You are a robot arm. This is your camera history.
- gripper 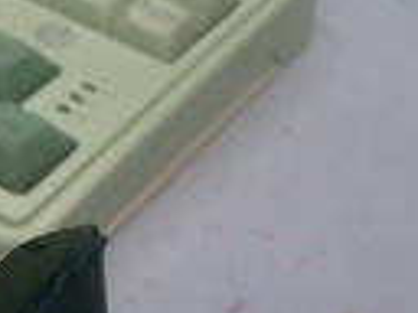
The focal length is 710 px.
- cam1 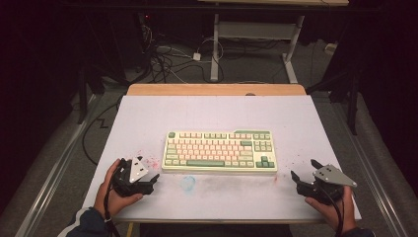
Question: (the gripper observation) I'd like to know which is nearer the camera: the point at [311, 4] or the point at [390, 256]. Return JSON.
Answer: {"result": "point at [390, 256]"}

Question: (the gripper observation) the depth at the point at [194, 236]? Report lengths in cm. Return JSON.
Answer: {"result_cm": 18.0}

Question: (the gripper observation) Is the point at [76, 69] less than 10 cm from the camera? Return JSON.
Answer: {"result": false}

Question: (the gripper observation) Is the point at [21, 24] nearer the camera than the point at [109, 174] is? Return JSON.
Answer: {"result": false}

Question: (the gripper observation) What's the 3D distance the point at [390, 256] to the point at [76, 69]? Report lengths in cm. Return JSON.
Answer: {"result_cm": 9.3}

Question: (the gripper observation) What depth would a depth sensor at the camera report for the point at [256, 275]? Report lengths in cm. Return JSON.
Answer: {"result_cm": 17.4}

